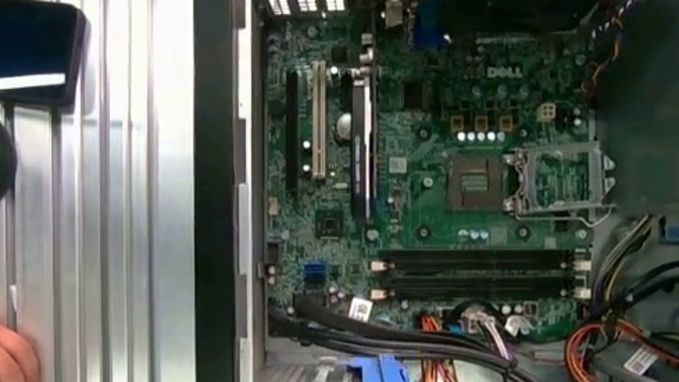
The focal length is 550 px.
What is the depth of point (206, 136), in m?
0.264
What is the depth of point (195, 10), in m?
0.264
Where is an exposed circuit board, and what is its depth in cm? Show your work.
Position in the image: (467, 188)
Edge pixels: (268, 165), (605, 192)
Span in the image = sqrt((605 - 268)^2 + (192 - 165)^2) = 338 px
Real span: about 24.7 cm
Depth = focal length * real span / span in the image = 550 * 24.7 / 338 = 40.2 cm
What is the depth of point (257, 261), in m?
0.399
